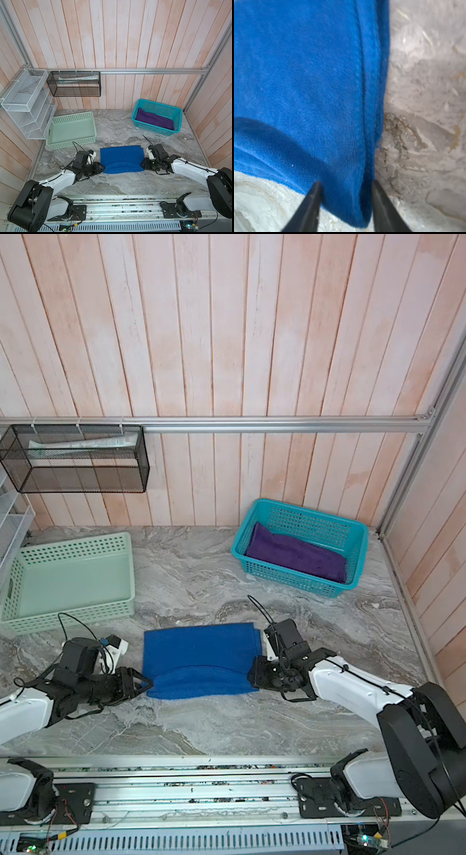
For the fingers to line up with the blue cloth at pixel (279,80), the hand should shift 0.057 m to the left.
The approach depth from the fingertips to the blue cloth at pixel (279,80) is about 0.053 m.
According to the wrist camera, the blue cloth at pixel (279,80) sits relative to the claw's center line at 0.061 m up.
